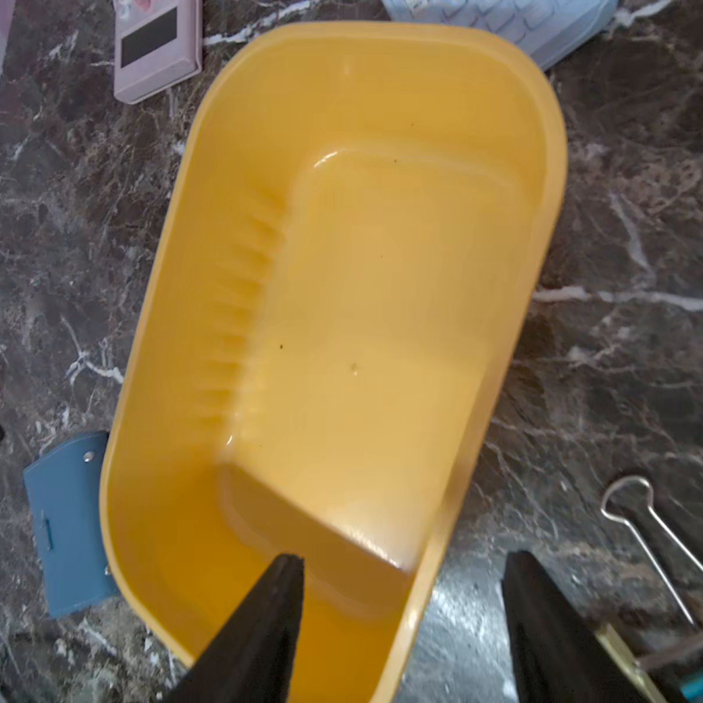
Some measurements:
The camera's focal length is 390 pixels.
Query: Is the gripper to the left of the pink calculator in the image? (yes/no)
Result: No
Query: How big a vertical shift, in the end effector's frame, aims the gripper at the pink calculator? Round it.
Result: 14 centimetres up
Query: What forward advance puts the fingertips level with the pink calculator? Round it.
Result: 27 centimetres
